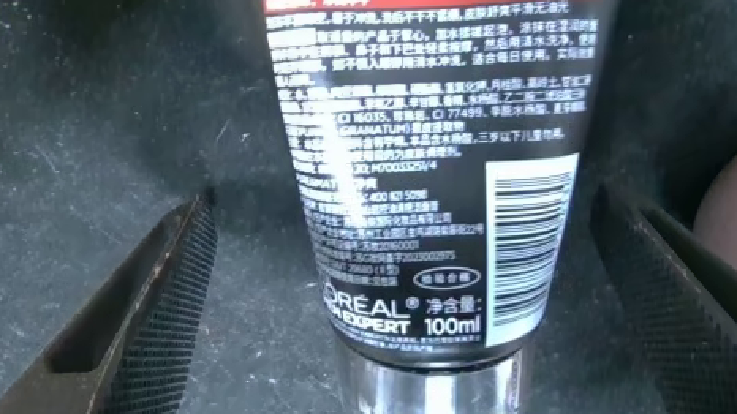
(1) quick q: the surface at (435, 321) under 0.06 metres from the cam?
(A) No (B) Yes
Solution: A
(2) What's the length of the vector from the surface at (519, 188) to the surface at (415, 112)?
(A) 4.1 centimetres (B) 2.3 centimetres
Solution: B
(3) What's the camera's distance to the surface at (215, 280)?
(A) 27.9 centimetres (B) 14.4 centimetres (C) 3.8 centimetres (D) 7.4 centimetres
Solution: B
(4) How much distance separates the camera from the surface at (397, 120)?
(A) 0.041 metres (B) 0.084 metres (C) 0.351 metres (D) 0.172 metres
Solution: B
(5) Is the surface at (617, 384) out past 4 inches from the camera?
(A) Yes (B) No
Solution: A
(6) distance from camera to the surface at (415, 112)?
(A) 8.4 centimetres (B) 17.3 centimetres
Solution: A
